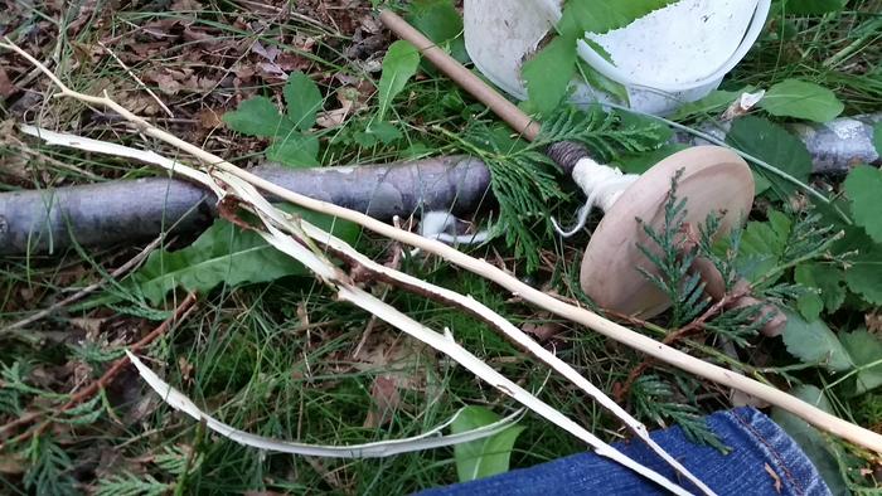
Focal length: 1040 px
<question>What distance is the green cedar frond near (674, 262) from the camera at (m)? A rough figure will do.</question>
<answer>about 0.38 m</answer>
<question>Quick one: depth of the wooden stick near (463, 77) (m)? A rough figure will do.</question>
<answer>about 0.48 m</answer>
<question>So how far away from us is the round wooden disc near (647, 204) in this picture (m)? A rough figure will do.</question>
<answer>about 0.37 m</answer>
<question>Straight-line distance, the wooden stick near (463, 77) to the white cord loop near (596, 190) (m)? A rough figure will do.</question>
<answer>about 0.10 m</answer>
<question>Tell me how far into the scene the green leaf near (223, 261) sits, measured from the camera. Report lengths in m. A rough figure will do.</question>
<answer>about 0.42 m</answer>
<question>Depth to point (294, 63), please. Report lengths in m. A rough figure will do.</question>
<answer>about 0.51 m</answer>
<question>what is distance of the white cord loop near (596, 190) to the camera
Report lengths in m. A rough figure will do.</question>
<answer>about 0.41 m</answer>
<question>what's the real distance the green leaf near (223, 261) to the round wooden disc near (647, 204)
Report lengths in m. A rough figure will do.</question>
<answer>about 0.17 m</answer>
